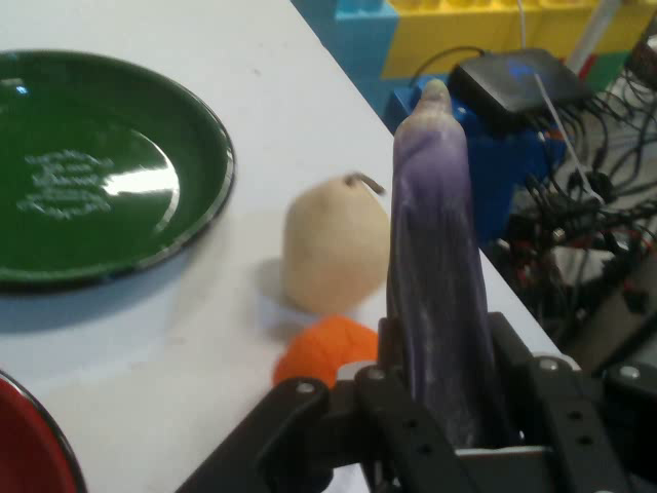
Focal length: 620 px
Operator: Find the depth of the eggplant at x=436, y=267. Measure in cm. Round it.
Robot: roughly 17 cm
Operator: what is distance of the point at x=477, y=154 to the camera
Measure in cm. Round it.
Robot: roughly 105 cm
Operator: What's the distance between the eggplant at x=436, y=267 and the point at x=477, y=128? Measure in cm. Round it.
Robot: roughly 90 cm
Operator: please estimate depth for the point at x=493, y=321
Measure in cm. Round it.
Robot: roughly 17 cm
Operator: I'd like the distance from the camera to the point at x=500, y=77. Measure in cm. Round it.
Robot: roughly 103 cm
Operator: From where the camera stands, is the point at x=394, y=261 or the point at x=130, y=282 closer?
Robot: the point at x=394, y=261
